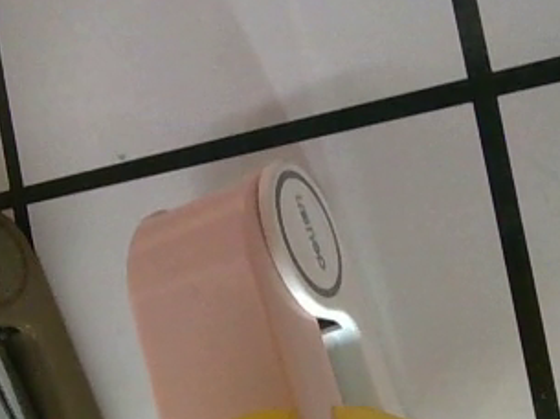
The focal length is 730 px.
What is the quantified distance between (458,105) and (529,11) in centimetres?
1.8

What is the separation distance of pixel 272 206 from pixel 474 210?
0.114ft

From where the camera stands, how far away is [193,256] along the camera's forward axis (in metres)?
0.10

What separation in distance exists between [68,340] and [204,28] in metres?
0.07

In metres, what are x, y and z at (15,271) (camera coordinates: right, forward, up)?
(-0.054, 0.149, -0.012)

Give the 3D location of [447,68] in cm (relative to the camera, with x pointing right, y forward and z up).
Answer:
(2.8, 11.8, 2.3)

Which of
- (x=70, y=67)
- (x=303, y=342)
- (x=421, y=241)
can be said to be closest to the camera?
(x=303, y=342)

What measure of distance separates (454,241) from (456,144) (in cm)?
1.6

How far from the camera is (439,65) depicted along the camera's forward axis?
11.9cm

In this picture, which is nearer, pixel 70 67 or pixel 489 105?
pixel 489 105

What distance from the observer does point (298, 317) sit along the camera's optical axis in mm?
101

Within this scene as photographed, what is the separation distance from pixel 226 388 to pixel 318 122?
0.167 feet

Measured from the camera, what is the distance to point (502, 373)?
0.388 feet

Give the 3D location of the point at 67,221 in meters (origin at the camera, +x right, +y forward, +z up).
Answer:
(-0.044, 0.153, -0.002)

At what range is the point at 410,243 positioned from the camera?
0.403ft

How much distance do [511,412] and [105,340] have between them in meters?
0.08

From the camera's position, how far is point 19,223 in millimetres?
158

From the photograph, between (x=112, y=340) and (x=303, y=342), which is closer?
(x=303, y=342)

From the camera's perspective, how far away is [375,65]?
0.12 meters

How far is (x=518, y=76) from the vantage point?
0.373 ft

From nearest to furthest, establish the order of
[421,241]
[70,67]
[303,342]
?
[303,342], [421,241], [70,67]

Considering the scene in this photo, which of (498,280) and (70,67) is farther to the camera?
(70,67)

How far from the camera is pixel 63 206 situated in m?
0.15
